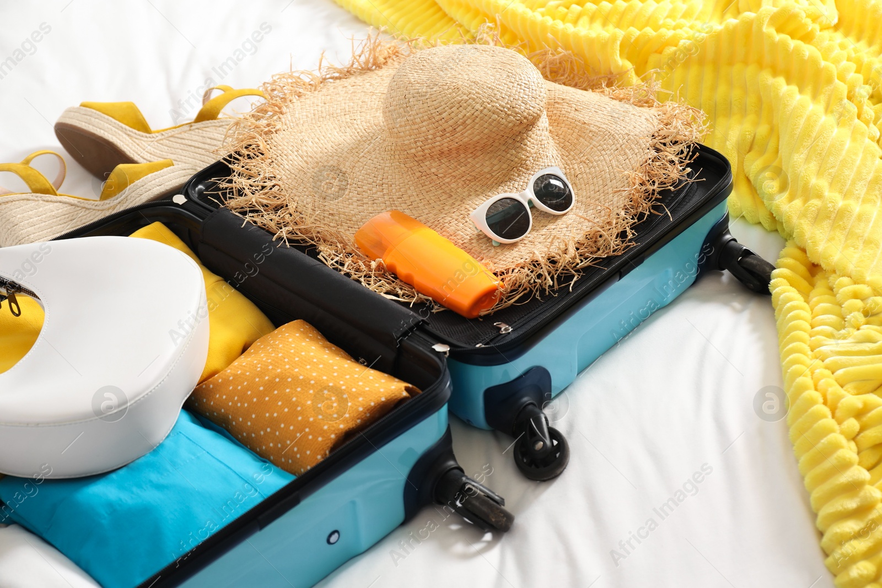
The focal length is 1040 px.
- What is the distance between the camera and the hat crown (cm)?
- approx. 94 centimeters
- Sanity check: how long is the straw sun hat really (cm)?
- approx. 44 centimeters
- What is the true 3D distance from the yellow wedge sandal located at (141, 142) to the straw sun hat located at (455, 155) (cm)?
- approx. 39 centimeters
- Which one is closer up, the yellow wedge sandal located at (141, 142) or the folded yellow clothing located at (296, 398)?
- the folded yellow clothing
